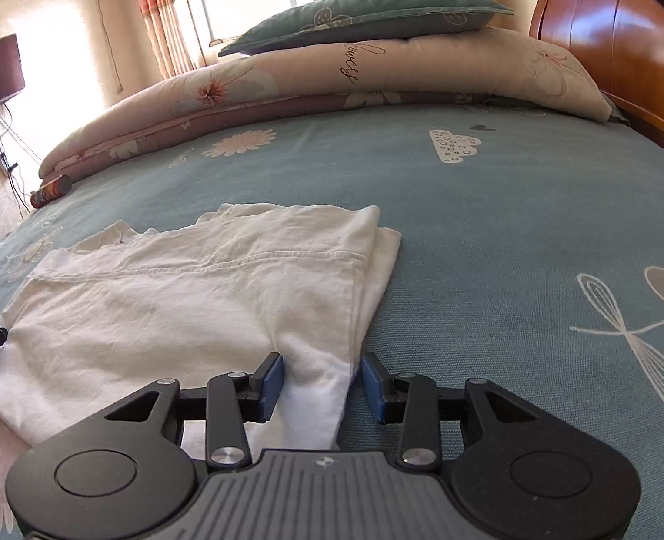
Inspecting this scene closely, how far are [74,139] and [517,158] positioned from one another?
123.0 centimetres

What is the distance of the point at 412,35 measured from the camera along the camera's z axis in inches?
22.43

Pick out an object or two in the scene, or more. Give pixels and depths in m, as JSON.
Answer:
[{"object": "rolled pink floral quilt", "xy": [291, 88], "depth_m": 0.621}, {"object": "teal pillow", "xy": [361, 14], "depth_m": 0.574}]

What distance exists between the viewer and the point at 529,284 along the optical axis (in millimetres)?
176

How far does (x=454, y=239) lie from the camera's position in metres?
0.226

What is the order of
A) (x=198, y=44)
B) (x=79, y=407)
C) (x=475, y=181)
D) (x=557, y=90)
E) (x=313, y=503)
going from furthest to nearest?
(x=198, y=44) → (x=557, y=90) → (x=475, y=181) → (x=79, y=407) → (x=313, y=503)

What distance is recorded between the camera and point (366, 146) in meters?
0.435

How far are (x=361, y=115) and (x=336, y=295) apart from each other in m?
0.551

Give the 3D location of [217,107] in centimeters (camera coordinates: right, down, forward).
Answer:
(-27.3, -39.7, 67.9)

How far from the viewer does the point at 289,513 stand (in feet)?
0.134

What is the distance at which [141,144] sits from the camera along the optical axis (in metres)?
0.789

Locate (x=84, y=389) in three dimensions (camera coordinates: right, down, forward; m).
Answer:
(-0.162, 0.076, 0.156)

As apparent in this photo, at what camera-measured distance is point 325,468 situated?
52 millimetres

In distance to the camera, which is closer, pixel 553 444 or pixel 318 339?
pixel 553 444

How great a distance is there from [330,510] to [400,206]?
0.261 m

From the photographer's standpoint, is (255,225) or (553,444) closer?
(553,444)

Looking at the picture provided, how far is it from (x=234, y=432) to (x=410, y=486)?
0.040 m

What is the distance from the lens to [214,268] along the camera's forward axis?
21.7 centimetres
